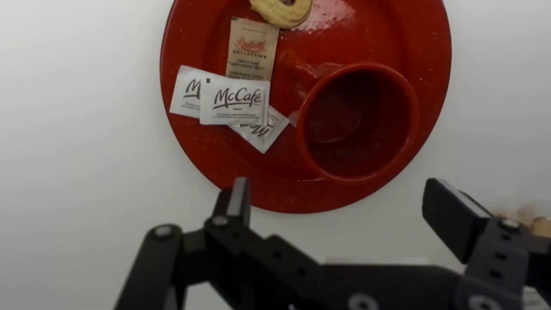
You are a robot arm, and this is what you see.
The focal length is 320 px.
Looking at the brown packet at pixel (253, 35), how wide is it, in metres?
Roughly 0.041 m.
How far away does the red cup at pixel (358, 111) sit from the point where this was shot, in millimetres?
Roughly 312 mm.
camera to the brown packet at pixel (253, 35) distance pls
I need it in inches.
Roughly 10.8 in.
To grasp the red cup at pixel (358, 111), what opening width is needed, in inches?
Roughly 3.6 in.
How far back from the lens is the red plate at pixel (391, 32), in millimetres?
Roughly 288 mm.
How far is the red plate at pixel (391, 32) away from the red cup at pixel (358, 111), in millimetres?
Roughly 76 mm.
